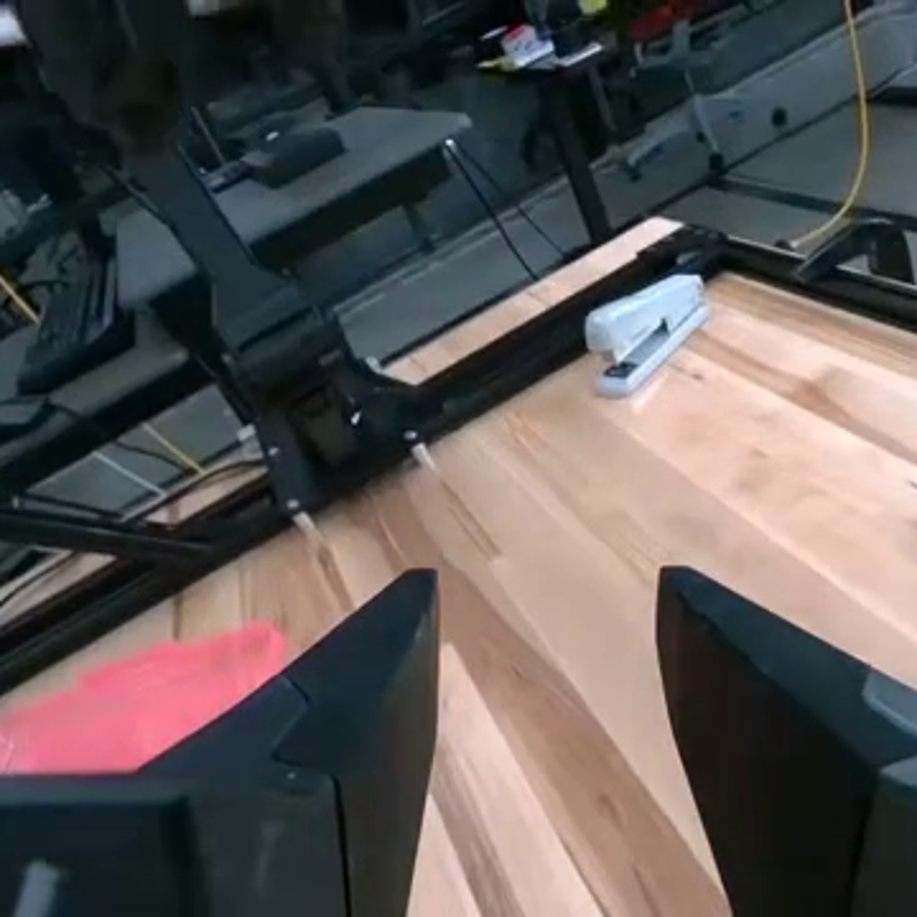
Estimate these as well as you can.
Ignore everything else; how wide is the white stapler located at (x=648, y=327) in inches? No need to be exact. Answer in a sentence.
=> That'd be about 2 in.
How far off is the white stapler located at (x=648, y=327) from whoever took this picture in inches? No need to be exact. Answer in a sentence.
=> I'd estimate 25 in.
